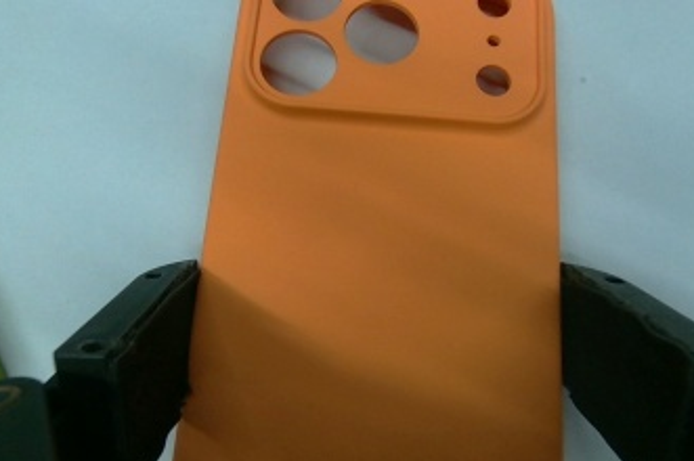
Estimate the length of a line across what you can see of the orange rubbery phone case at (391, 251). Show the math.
True size ≈ 6.4 cm
Endpoints: (204, 251), (556, 251)
Apparent size = 556 - 204 = 352 px
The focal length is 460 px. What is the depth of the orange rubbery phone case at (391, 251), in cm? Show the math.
Distance = focal length · true size / apparent size = 460 · 6.4 / 352 = 8.4 cm
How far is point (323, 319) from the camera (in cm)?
8.1
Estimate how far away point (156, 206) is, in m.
0.112
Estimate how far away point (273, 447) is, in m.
0.078
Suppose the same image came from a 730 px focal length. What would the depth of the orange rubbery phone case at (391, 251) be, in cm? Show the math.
Distance = focal length · true size / apparent size = 730 · 6.4 / 352 = 13.3 cm
